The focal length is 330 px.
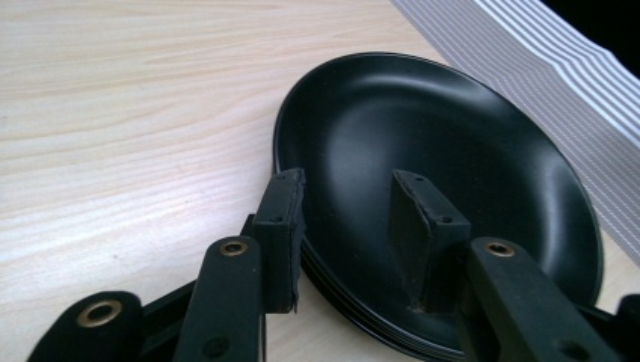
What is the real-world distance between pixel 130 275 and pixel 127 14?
0.750 feet

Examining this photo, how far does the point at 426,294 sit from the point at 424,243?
1.3cm

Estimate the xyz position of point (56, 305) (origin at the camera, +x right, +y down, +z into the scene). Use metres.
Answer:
(-0.129, 0.061, 0.159)

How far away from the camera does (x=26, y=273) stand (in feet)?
0.532

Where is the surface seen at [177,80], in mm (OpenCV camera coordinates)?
(-111, -78, 253)

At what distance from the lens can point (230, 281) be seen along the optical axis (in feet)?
0.200

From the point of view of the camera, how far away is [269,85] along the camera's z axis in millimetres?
274

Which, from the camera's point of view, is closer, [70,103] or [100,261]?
[100,261]

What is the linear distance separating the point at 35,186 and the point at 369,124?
209 millimetres

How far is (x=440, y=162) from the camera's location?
0.245 meters

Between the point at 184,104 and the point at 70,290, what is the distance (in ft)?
0.455

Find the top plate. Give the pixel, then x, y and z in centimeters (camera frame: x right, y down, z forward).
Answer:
[444,165], at (9.3, -1.2, 24.5)

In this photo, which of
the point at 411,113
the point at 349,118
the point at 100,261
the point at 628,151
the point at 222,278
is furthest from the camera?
the point at 628,151

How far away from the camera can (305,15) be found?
343mm

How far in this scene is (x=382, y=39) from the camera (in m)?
0.354

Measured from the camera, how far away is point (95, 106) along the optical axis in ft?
0.729

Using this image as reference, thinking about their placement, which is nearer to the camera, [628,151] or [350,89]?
[350,89]

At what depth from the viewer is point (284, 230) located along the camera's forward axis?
77 millimetres
